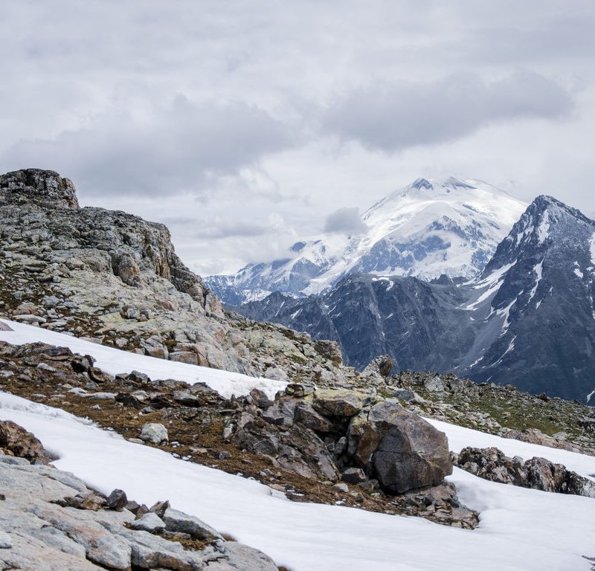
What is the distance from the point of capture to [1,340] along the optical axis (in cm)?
2595

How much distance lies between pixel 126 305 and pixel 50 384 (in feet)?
59.5

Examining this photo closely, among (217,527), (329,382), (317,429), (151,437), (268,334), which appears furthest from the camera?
(268,334)

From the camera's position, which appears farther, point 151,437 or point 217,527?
point 151,437

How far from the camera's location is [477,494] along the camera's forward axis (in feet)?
64.9

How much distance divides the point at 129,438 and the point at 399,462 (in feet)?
33.7

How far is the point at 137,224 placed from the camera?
197 feet

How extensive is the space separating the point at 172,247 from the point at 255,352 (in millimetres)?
22505

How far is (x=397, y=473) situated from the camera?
1936cm

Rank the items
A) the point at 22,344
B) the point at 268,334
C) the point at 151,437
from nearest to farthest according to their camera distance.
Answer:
1. the point at 151,437
2. the point at 22,344
3. the point at 268,334

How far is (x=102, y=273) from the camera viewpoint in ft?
149

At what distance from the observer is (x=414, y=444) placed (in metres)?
19.8

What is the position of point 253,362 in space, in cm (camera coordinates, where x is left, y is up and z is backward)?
(414, -720, -4606)

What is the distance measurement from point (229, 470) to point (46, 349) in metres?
14.1

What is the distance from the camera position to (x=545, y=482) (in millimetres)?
22234

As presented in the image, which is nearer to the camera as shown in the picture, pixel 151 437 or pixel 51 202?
pixel 151 437

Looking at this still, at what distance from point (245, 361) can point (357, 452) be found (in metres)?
22.4

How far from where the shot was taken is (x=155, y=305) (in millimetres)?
41938

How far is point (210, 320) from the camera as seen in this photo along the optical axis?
1790 inches

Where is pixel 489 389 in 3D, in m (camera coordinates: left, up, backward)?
(-30.17, -16.28, -77.31)

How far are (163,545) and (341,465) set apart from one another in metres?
12.6

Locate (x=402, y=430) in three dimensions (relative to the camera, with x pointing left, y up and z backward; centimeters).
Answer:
(-428, -592, -2005)

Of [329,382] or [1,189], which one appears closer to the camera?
[329,382]
